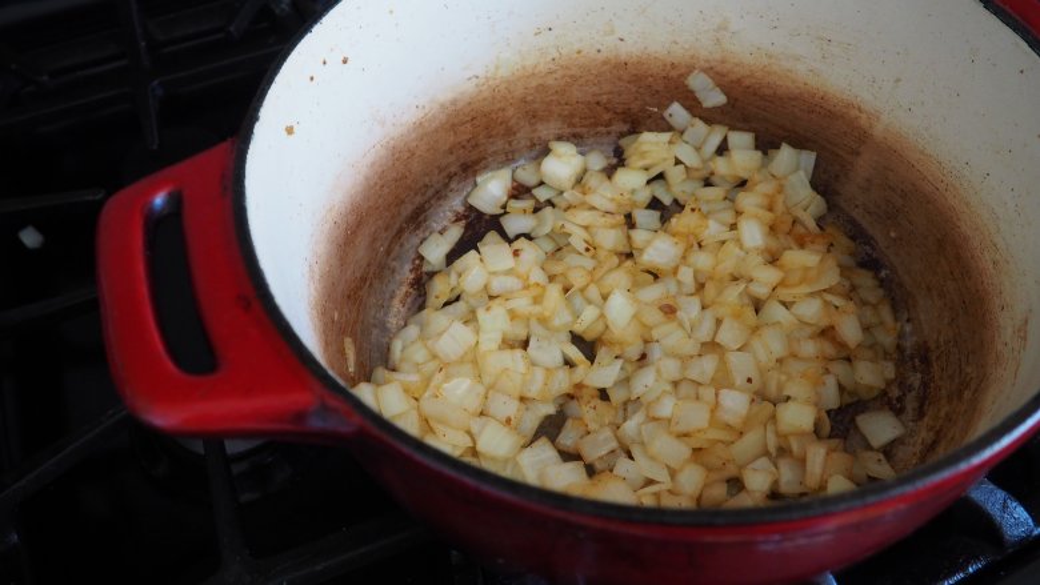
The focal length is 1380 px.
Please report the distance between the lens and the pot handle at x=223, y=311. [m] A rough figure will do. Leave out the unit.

0.42

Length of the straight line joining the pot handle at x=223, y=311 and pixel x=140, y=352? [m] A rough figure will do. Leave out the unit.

0.03

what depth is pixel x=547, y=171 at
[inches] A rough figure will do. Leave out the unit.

23

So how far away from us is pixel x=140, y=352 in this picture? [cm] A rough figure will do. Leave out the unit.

42

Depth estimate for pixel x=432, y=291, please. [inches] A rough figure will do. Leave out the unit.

23

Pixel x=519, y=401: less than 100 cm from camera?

Yes

